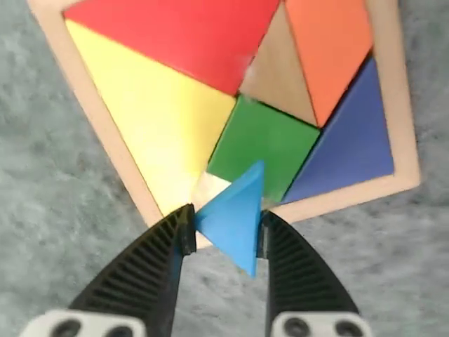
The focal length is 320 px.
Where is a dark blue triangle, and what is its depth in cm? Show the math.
Position in the image: (351, 144)
Opposite edges: (323, 128), (393, 168)
Span in pixels = sqrt((393 - 323)^2 + (168 - 128)^2) = 81 px
Real span: about 3.5 cm
Depth = focal length * real span / span in pixels = 320 * 3.5 / 81 = 13.8 cm
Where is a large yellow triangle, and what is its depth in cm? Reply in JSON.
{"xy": [155, 134], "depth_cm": 13.9}
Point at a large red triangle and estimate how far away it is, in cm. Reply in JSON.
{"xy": [190, 36], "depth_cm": 12.2}
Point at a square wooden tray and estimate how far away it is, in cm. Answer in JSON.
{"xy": [403, 105], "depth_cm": 12.8}
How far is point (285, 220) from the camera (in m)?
0.149
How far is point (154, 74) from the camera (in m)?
0.129
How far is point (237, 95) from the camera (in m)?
0.130
